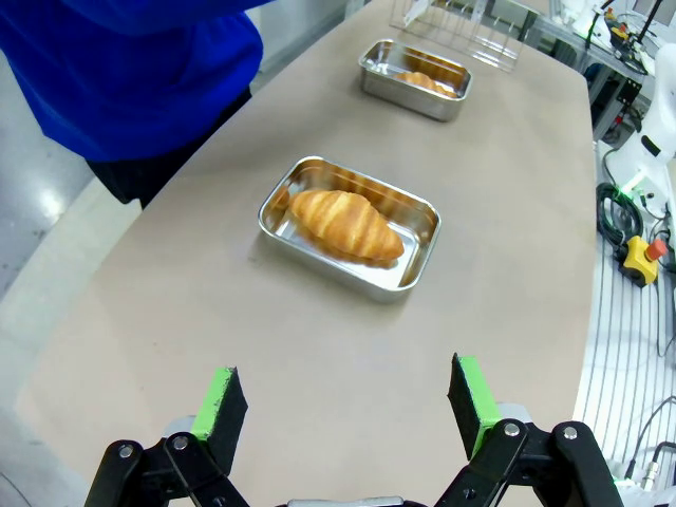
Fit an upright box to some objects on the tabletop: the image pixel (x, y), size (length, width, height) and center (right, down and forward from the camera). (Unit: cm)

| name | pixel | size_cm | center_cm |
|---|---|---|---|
| rectangular metal tray | [413, 218] | [19.2, 12.7, 4.9] | [1.3, -2.6, 44.0] |

